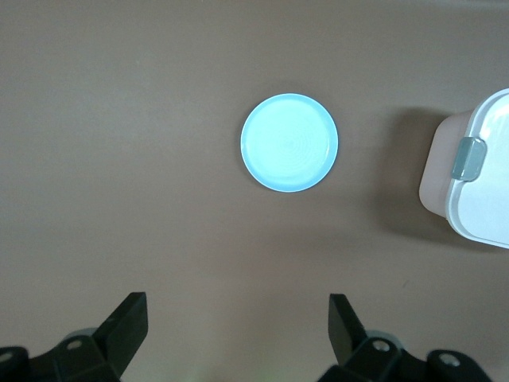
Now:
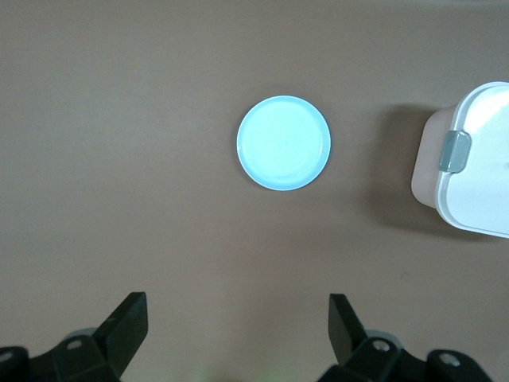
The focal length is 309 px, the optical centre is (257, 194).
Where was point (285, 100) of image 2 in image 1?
[293, 98]
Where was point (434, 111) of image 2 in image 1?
[447, 115]
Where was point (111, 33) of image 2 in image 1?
[114, 22]
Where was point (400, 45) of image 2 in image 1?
[414, 46]
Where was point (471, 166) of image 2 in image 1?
[485, 175]
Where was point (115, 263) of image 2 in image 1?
[111, 260]
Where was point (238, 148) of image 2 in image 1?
[242, 146]
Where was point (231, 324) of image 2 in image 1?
[228, 326]
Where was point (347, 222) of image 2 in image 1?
[352, 227]
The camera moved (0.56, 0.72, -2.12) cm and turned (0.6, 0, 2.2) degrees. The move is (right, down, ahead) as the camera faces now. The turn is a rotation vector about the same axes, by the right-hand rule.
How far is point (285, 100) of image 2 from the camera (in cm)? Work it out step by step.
Same point in image 1: (293, 98)
Lens distortion: small
With the camera's turn undone = (293, 98) rotated by (-0.6, 0, -2.2) degrees = (289, 100)
Shift in x = 289 − 285 = 4 px, too small to triangulate
Estimated depth ≈ 60.5 cm
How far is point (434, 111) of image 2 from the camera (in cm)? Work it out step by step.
Same point in image 1: (447, 115)
Lens distortion: small
With the camera's turn undone = (447, 115) rotated by (-0.6, 0, -2.2) degrees = (443, 111)
Shift in x = 443 − 434 = 9 px, too small to triangulate
Estimated depth ≈ 62.4 cm
